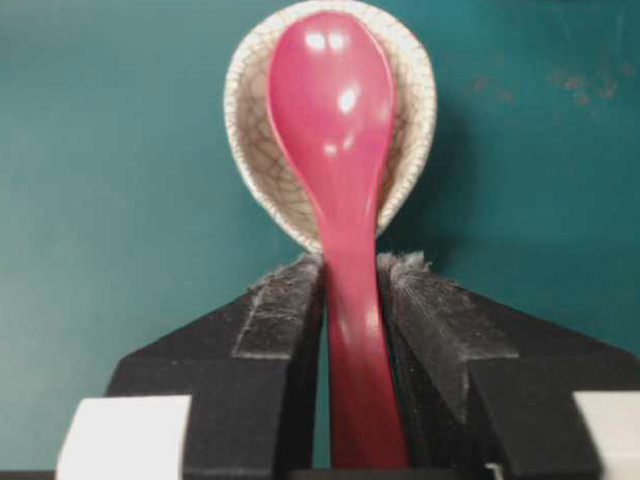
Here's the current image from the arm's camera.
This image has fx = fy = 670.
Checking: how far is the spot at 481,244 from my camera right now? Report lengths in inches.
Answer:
8.0 in.
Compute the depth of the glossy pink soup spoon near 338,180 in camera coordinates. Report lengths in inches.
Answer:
7.5 in.
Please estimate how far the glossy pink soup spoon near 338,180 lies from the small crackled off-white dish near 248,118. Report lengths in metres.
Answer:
0.037 m.
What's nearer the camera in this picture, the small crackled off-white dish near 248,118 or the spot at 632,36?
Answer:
The small crackled off-white dish near 248,118.
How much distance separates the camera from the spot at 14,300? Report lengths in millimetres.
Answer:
198 mm.
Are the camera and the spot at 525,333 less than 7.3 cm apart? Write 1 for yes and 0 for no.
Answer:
0
